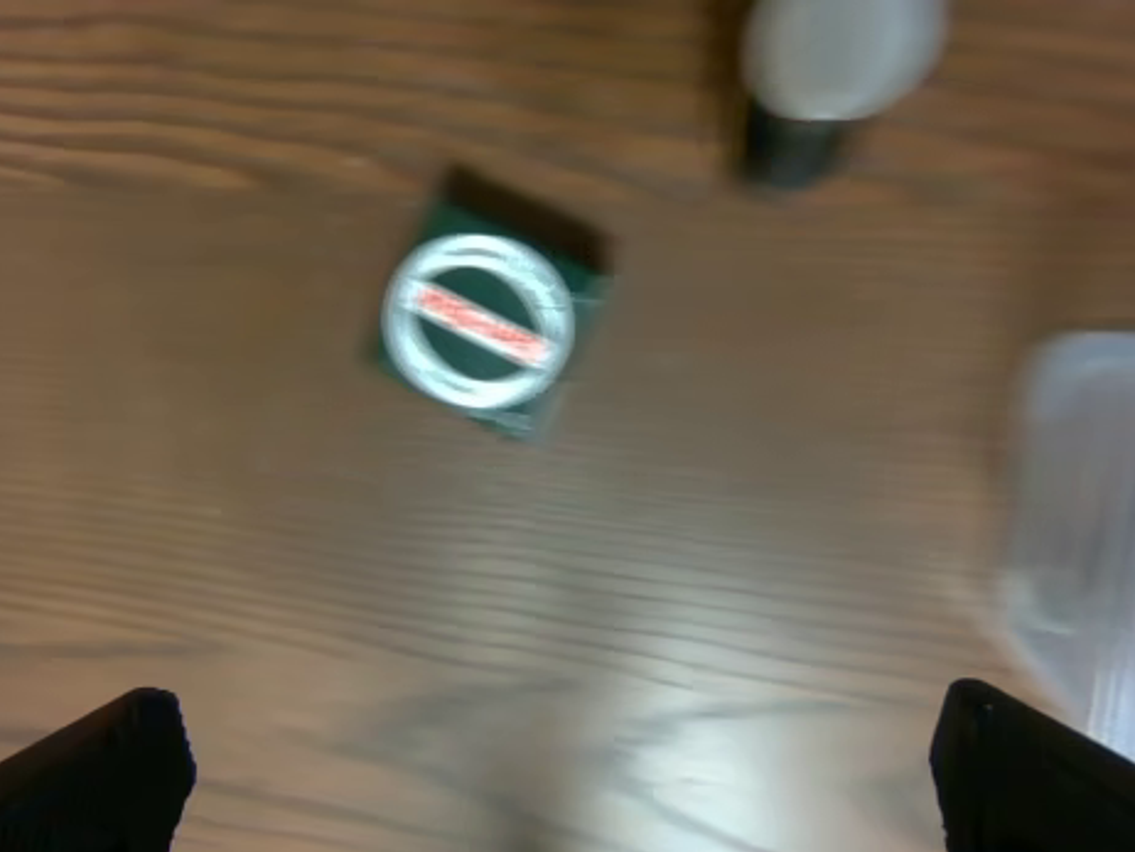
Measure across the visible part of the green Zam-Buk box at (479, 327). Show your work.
Real span ≈ 7.5 cm
Edges: (446, 404), (532, 206)
Apparent span = √((532 − 446)² + (404 − 206)²) = 216 px
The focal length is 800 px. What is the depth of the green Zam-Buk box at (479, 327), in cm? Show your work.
Depth = focal length × real span / apparent span = 800 × 7.5 / 216 = 27.8 cm
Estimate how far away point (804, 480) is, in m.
0.284
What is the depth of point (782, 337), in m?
0.275
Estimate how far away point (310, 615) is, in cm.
31.8
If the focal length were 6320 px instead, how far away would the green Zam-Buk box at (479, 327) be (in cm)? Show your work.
Depth = focal length × real span / apparent span = 6320 × 7.5 / 216 = 219.4 cm
